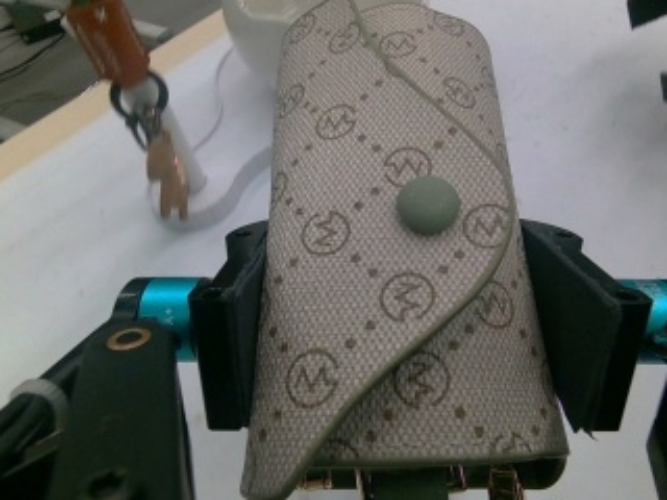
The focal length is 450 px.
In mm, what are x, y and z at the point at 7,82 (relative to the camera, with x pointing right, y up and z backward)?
(-1105, 570, -1589)

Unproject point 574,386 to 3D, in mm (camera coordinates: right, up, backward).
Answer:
(43, -24, -78)

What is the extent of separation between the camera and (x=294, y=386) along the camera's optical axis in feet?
0.242

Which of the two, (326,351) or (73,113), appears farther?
(73,113)

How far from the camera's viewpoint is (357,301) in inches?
3.04

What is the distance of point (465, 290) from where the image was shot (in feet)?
0.249

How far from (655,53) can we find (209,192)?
1.211 feet

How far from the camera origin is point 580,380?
0.076 m

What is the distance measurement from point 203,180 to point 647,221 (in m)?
0.272

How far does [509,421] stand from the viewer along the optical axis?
0.238ft

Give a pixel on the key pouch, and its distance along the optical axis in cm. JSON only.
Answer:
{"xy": [401, 271], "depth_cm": 7.9}

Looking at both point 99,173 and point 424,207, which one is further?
point 99,173

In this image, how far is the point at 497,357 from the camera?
77 millimetres

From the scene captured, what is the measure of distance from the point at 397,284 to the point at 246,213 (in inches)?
8.98

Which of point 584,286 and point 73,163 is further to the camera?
point 73,163

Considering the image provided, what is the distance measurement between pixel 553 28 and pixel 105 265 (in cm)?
40.8

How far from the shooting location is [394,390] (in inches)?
2.90

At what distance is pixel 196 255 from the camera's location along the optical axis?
0.914 ft
